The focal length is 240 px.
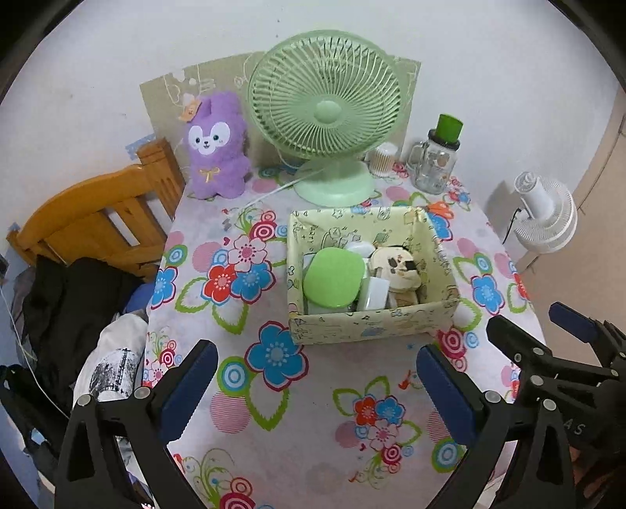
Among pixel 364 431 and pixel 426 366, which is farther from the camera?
pixel 364 431

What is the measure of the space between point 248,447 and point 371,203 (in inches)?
18.48

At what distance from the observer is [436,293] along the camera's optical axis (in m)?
0.285

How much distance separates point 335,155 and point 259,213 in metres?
0.188

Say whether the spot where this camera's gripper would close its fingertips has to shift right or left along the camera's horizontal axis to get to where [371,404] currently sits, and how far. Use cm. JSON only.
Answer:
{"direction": "right", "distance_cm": 7.2}

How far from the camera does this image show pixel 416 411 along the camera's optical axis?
26.0cm

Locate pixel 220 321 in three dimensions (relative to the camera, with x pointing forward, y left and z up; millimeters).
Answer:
(328, 140, -70)

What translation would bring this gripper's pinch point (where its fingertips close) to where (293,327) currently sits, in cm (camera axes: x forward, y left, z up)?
(11.6, 2.2, -2.1)

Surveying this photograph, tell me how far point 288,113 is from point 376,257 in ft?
0.763

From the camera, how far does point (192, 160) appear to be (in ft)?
1.306

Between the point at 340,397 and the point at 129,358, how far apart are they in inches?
18.99

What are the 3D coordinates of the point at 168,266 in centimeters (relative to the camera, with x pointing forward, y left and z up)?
(38.0, 26.7, 1.4)

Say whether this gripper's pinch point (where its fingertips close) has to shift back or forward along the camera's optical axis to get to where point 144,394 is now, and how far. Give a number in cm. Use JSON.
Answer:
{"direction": "back", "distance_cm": 6.8}

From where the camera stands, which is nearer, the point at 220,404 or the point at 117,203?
the point at 220,404

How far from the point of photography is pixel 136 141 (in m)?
0.382

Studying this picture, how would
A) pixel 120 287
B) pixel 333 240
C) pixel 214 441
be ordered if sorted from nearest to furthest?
pixel 214 441 < pixel 333 240 < pixel 120 287

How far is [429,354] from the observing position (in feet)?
0.312

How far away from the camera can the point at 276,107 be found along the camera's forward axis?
0.255m

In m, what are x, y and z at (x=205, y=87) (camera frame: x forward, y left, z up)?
(0.337, 0.221, 0.373)

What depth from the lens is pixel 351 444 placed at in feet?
0.793

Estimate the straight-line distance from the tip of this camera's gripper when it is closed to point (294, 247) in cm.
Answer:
16.8

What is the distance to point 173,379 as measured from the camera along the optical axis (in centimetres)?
7.4

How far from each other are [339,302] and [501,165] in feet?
2.557

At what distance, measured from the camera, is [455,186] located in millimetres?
513

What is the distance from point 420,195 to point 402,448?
487 millimetres

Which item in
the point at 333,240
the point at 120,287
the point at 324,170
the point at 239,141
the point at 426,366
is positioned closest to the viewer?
the point at 426,366

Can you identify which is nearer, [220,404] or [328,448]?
[328,448]
